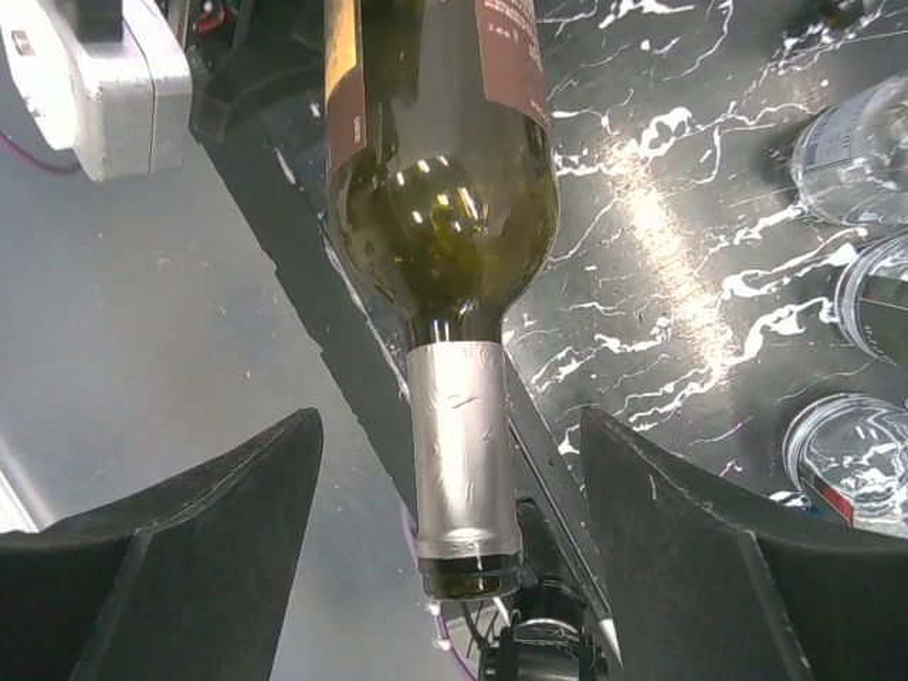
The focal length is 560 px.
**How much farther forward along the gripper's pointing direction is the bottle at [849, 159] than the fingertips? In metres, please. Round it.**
The along-axis distance from the fingertips to the bottle at [849, 159] works out to 0.21 metres.

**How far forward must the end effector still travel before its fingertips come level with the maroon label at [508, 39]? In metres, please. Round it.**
In the gripper's forward direction, the gap from the tips to the maroon label at [508, 39] measures 0.09 metres.

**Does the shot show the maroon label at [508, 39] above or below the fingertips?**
The maroon label at [508, 39] appears above the fingertips in the shot.

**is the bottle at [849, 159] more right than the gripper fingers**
Yes.

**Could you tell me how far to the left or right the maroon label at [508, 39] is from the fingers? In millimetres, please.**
Seen from the wrist camera, the maroon label at [508, 39] is offset from the fingertips by 17 millimetres right.

